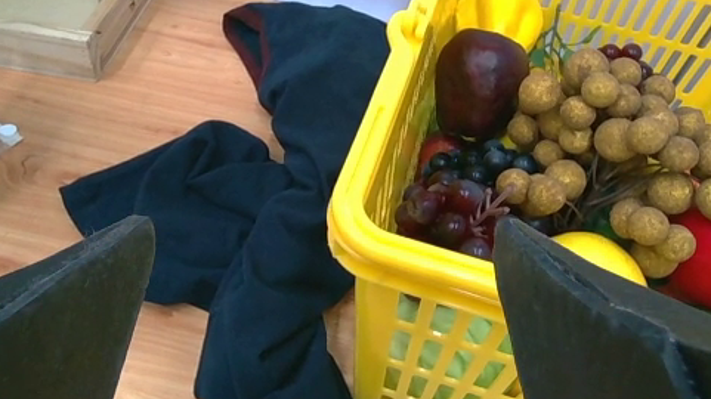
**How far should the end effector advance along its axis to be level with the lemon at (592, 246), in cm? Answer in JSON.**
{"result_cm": 10.1}

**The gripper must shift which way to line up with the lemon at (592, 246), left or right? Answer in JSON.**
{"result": "right"}

